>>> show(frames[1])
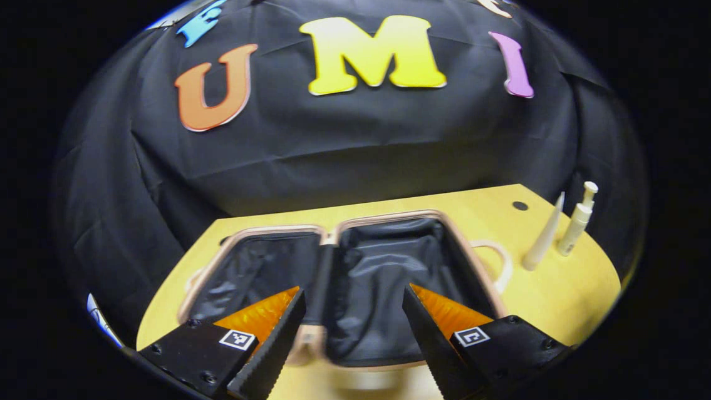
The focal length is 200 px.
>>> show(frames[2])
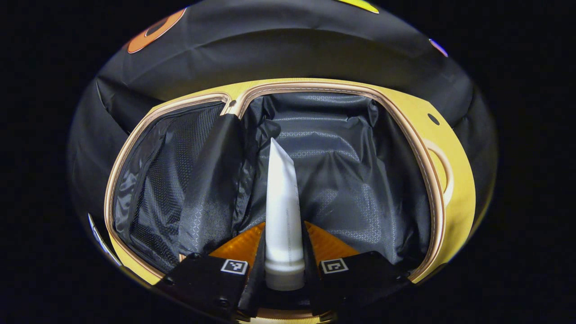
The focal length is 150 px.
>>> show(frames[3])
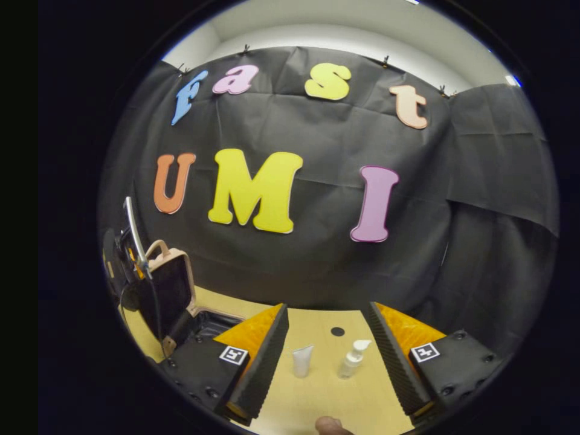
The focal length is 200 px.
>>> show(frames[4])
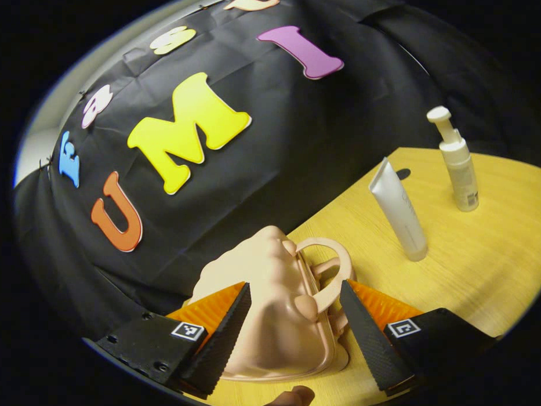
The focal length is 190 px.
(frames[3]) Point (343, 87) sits 686 mm from the camera.
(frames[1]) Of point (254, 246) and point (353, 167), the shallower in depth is point (254, 246).
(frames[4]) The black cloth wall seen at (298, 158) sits 452 mm from the camera.
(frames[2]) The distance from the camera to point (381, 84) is 283 mm.
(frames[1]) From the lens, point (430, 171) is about 499 mm away.
